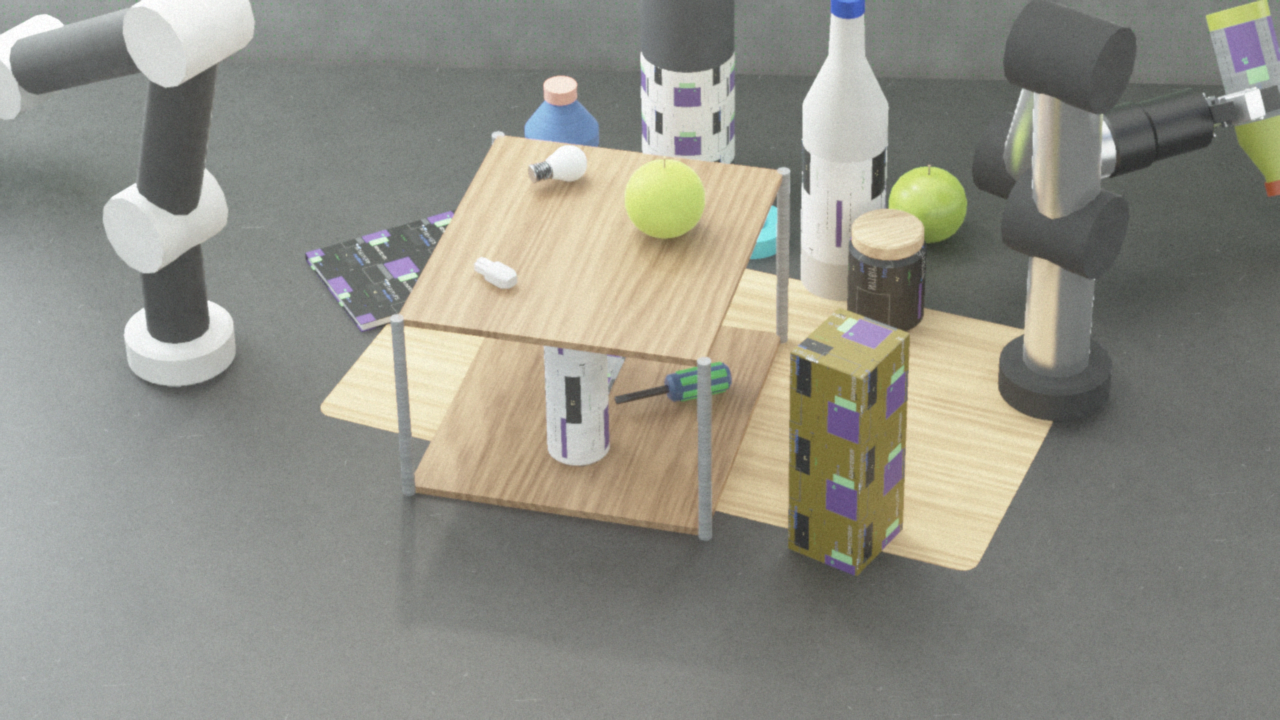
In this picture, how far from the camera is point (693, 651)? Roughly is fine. 2.7 m
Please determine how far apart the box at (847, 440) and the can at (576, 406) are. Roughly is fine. 0.3 m
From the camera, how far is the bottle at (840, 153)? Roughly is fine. 3.0 m
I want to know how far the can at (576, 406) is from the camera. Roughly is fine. 2.9 m
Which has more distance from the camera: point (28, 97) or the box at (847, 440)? point (28, 97)
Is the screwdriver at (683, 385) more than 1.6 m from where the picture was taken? yes
